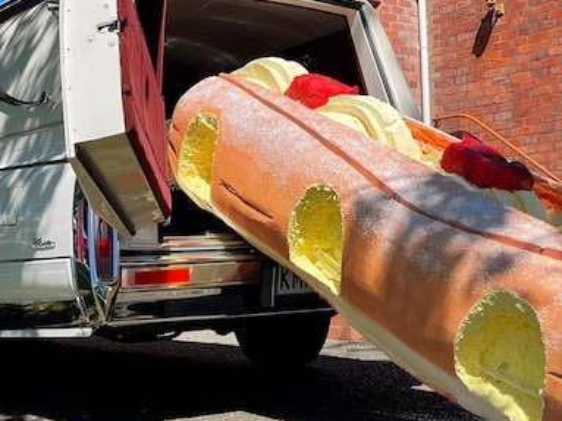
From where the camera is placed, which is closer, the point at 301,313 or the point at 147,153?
the point at 147,153

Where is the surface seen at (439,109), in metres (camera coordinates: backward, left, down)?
(-10.68, -1.82, -1.16)

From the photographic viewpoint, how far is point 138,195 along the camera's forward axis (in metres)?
3.92

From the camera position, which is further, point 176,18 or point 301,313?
point 176,18

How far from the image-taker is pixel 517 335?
363 centimetres

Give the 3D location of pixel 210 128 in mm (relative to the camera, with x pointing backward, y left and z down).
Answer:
(-5197, 385, -454)

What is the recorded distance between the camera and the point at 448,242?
379 centimetres

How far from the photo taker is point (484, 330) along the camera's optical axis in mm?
3681

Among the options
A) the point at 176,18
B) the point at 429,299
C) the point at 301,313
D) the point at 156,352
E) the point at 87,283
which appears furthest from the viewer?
the point at 156,352

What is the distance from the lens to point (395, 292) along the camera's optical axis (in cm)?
396

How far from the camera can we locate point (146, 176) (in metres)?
3.83

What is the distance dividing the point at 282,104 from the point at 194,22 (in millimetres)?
1887

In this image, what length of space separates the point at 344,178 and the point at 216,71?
3453mm

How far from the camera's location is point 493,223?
377 centimetres

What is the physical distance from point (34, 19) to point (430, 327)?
9.06 feet

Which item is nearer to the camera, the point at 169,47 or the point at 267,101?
the point at 267,101

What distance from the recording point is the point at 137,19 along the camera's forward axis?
4.20 m

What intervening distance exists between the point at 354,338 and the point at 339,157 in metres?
4.92

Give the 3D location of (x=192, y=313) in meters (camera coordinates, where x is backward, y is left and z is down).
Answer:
(-4.95, 0.45, 0.52)

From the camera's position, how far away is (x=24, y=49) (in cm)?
519

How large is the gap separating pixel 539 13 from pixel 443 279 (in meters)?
6.62

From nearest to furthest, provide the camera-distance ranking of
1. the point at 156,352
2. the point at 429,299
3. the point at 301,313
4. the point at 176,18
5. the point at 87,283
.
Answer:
the point at 429,299
the point at 87,283
the point at 301,313
the point at 176,18
the point at 156,352

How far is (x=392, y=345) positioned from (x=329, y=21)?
2.86m
